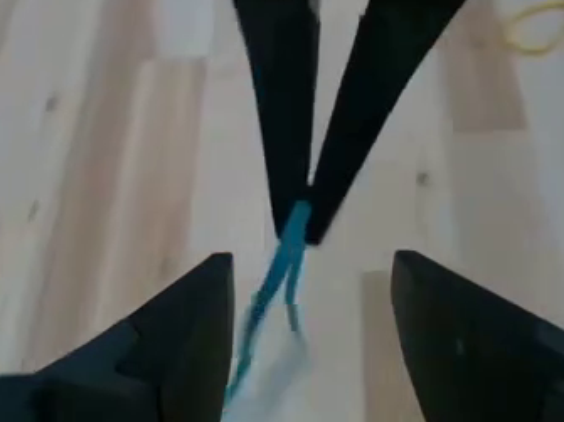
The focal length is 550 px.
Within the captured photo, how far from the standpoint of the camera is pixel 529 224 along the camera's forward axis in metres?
0.260

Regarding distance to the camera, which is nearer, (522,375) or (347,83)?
(522,375)

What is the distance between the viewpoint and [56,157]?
1.066ft

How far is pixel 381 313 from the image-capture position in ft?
0.830

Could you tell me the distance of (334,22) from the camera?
337mm

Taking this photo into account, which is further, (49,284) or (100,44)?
(100,44)

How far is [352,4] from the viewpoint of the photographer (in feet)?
1.120

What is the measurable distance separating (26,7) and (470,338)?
0.421 meters

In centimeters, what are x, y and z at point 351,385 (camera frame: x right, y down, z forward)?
(3.0, 7.6, 24.1)

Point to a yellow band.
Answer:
(553, 17)

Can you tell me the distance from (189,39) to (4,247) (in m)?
0.171

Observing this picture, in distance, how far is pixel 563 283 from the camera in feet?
0.807

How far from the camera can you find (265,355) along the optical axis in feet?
0.829

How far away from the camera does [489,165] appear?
0.907 feet

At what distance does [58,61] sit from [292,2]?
0.307 metres

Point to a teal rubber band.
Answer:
(282, 269)

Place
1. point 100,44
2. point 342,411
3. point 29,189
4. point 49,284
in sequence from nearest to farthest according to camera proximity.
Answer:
point 342,411 < point 49,284 < point 29,189 < point 100,44

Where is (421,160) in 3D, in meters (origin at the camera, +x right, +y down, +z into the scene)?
(0.072, -0.027, 0.284)

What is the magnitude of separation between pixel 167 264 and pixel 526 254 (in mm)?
173
